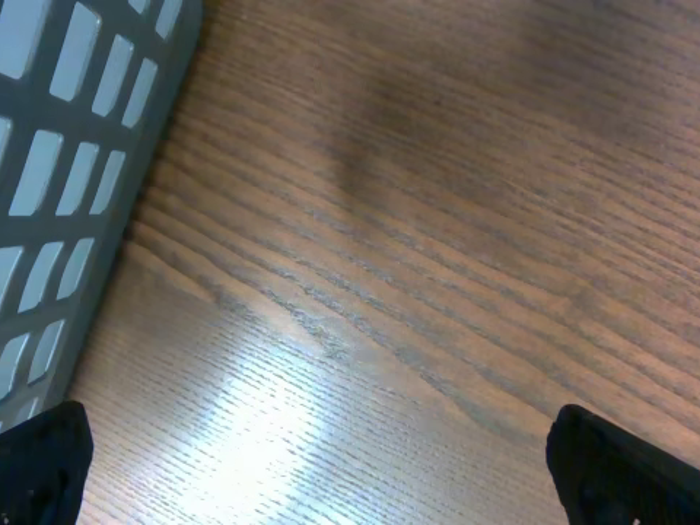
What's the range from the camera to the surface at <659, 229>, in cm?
21.5 cm

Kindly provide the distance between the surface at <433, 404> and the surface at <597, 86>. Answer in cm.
16.0 cm

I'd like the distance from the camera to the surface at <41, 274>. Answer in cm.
15.8 cm

